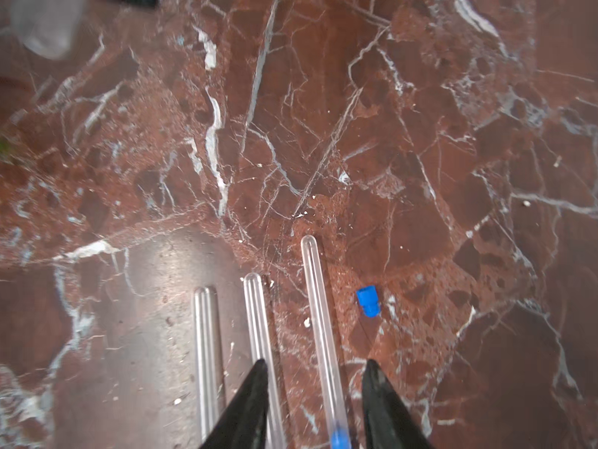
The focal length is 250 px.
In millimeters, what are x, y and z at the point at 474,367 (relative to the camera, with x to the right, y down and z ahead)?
(141, 107, 194)

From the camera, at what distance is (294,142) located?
9.52 inches

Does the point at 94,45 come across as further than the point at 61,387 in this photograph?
Yes

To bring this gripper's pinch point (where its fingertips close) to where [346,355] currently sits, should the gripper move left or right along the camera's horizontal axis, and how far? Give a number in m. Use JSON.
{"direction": "right", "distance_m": 0.033}

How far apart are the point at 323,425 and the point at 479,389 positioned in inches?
4.95

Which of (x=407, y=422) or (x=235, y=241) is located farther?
(x=235, y=241)

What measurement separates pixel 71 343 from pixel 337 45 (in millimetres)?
350

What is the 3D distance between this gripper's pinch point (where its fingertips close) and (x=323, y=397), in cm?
12.3

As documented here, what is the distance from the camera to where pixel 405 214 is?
0.222 metres

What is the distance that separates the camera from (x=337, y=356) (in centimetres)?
20.3

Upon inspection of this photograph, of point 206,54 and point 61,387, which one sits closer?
point 61,387

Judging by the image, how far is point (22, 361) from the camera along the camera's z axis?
215 millimetres

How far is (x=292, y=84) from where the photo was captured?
0.837ft

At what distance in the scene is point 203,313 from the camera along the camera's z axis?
214 mm

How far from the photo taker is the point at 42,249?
9.19 inches

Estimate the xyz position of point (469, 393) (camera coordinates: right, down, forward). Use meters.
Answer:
(0.135, 0.124, 0.190)

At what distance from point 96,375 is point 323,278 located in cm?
19.4

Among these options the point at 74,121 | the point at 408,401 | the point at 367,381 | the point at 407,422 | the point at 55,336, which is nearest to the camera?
the point at 407,422

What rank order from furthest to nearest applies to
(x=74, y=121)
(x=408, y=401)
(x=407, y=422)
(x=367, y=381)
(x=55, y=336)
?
(x=74, y=121)
(x=55, y=336)
(x=408, y=401)
(x=367, y=381)
(x=407, y=422)

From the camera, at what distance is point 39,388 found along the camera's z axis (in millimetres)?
210

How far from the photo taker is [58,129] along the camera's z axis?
0.258 metres

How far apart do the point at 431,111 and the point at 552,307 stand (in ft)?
0.630

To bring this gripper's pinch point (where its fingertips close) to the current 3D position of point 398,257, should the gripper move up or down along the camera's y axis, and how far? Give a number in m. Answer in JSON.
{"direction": "up", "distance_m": 0.024}

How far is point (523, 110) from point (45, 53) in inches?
19.19

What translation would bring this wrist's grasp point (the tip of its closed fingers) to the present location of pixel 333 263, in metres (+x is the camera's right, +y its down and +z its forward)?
(0.024, -0.020, 0.122)

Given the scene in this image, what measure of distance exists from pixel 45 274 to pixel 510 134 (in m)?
0.438

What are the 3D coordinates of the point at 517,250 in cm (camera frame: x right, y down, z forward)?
(19.2, 2.2, 21.0)
